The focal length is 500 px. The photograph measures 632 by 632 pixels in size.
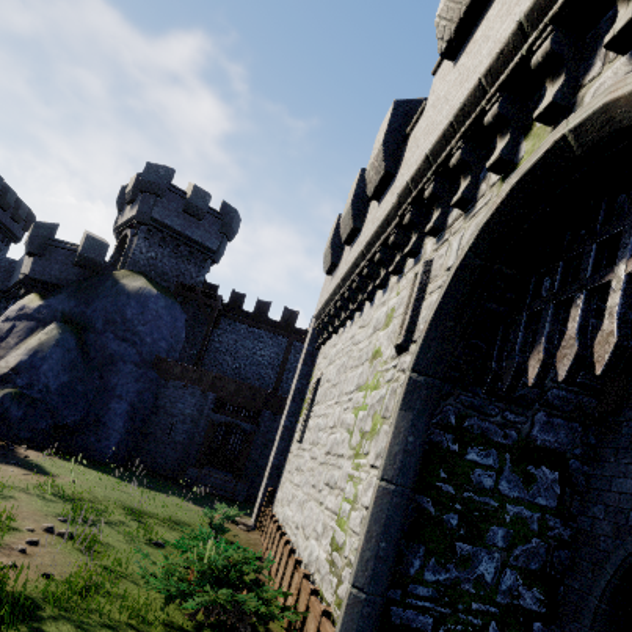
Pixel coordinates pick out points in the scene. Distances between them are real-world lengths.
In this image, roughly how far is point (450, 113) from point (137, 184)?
28.6 m

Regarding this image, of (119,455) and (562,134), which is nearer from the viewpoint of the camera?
(562,134)

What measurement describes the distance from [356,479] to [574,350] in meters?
4.42

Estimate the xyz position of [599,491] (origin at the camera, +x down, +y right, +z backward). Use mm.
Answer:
(2303, 3643, -6500)

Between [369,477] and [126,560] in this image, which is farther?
[126,560]

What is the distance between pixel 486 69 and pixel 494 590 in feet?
21.8

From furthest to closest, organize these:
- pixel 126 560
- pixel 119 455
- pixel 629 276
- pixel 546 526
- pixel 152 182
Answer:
pixel 152 182 → pixel 119 455 → pixel 126 560 → pixel 546 526 → pixel 629 276

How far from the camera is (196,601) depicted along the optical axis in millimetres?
6725

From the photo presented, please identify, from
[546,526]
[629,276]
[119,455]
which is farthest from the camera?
[119,455]

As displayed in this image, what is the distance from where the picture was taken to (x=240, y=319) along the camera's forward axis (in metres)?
34.3

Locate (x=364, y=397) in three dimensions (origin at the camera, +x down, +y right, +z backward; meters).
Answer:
(1.63, 0.91, -9.69)

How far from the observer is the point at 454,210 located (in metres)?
8.10

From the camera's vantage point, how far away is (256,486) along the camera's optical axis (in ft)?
83.1

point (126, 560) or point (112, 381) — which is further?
point (112, 381)

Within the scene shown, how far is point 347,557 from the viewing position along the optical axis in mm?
7175

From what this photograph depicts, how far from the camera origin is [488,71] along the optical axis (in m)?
6.87

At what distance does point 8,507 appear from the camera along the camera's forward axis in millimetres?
10927

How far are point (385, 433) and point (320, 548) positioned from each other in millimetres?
3102

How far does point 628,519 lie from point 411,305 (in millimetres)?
3992

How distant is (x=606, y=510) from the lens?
628 cm

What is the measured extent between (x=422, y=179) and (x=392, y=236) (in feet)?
5.03

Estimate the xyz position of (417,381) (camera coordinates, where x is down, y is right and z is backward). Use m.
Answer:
(0.88, 1.29, -6.49)

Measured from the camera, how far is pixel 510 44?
21.0 ft
